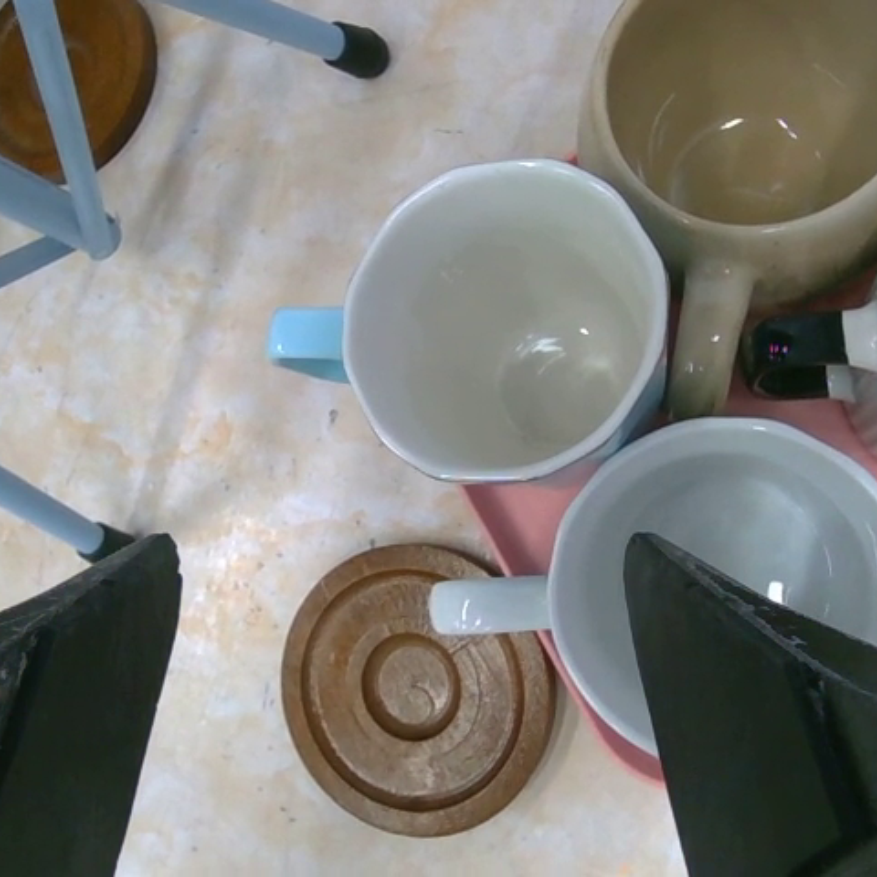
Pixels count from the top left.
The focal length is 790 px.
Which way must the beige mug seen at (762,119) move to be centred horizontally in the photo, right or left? Left
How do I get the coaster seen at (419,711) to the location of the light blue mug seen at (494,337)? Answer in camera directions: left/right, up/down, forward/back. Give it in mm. 27 millimetres to the right, 141 millimetres up, 25 millimetres back
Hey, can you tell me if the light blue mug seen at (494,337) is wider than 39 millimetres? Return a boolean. True
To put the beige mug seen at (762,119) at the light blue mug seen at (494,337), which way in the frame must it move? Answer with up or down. Down
